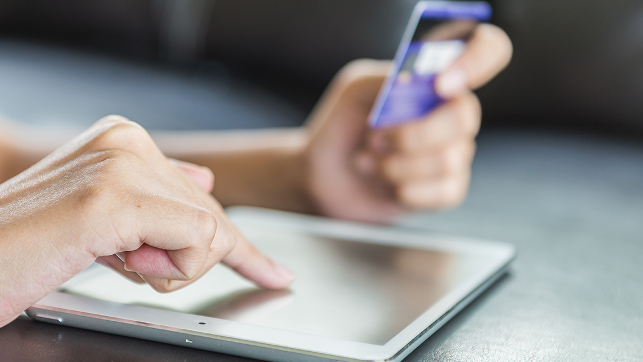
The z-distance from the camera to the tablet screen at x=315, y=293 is 43 cm.
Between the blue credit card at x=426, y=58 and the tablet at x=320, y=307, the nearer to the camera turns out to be the tablet.
